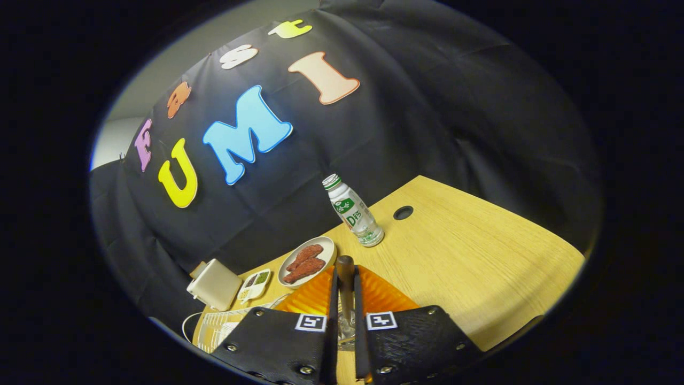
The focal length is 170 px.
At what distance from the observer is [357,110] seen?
20.97 inches

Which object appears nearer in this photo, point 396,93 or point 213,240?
point 396,93

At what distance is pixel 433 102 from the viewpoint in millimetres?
499

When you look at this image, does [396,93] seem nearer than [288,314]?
No

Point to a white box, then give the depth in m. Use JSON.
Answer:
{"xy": [215, 284], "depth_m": 0.410}

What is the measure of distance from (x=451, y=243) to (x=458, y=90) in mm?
558

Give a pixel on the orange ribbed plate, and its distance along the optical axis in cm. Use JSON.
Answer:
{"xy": [385, 297], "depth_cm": 9.1}

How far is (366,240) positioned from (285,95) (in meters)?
0.61

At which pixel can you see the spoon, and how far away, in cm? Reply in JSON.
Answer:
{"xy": [344, 267], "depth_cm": 11.8}

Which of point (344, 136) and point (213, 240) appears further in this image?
point (213, 240)

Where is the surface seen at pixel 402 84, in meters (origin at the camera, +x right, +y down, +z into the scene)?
(0.207, -0.491, 0.493)

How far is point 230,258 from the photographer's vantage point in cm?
64.5

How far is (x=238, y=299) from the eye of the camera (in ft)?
1.38

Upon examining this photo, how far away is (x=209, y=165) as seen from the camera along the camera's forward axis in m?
0.54

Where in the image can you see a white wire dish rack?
(217,329)

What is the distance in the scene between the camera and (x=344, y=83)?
50.1 cm

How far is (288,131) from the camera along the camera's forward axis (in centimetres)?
54.0

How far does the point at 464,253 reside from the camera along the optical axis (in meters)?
0.22

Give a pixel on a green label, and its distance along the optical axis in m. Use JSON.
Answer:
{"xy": [343, 206], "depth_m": 0.340}

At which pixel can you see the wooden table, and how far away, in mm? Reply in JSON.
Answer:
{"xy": [469, 267], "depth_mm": 194}

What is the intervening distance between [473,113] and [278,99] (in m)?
0.69

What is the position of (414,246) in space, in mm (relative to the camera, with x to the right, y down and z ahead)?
(130, 102, 307)

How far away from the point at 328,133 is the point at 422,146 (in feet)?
1.13
